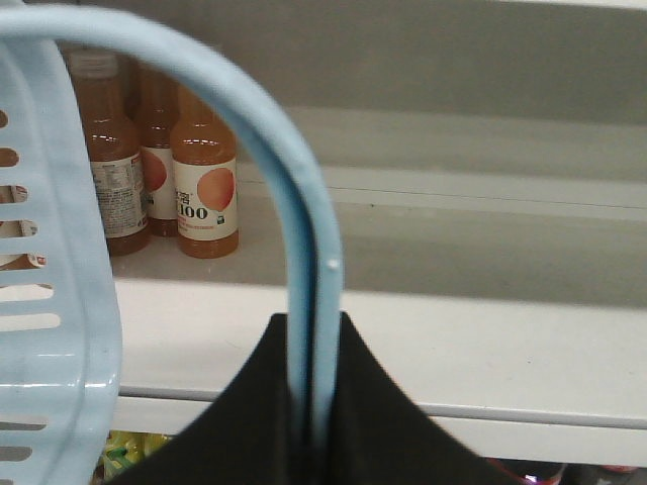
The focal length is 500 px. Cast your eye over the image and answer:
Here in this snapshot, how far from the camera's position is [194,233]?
48.7 centimetres

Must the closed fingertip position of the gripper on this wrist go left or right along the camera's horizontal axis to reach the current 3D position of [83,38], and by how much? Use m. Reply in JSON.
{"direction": "left", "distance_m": 0.036}

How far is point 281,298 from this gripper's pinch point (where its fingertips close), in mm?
371

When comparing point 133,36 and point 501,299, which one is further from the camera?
point 501,299

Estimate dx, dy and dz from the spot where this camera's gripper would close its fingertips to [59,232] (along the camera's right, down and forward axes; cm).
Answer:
(-10.1, -2.6, 8.2)

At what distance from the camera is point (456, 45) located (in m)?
0.57

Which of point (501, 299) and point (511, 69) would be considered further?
point (511, 69)

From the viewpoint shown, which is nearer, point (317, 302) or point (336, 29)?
point (317, 302)

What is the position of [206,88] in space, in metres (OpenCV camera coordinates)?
(-0.016, -0.021, 0.078)

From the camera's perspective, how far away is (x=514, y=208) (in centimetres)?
67.1

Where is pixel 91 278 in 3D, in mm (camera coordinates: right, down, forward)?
(-92, 24, 213)

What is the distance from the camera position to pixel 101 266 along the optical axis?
21.1 centimetres

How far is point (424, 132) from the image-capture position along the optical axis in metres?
0.62

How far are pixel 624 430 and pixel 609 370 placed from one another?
5.7 centimetres

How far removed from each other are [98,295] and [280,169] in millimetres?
162

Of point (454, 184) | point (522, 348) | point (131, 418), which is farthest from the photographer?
point (454, 184)

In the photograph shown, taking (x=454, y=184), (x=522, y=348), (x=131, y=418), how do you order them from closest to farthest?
1. (x=131, y=418)
2. (x=522, y=348)
3. (x=454, y=184)

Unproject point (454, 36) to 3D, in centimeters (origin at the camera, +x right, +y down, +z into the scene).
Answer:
(16.0, -20.7, 56.3)

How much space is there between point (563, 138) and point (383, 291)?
0.31m

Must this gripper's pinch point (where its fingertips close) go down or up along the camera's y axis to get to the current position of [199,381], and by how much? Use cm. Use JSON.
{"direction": "down", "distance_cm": 9.3}

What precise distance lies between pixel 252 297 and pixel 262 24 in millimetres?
307

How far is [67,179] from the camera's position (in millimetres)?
200

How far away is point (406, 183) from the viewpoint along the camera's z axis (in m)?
0.64

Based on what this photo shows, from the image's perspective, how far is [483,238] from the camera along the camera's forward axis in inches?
23.42

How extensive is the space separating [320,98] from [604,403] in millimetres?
421

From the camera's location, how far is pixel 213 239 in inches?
19.45

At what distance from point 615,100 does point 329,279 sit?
24.73 inches
